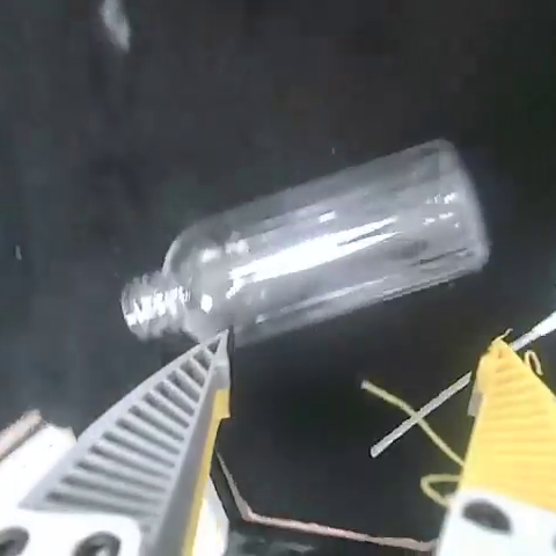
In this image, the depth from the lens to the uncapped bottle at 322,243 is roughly 18.8 centimeters.
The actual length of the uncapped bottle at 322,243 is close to 13.8 centimeters.
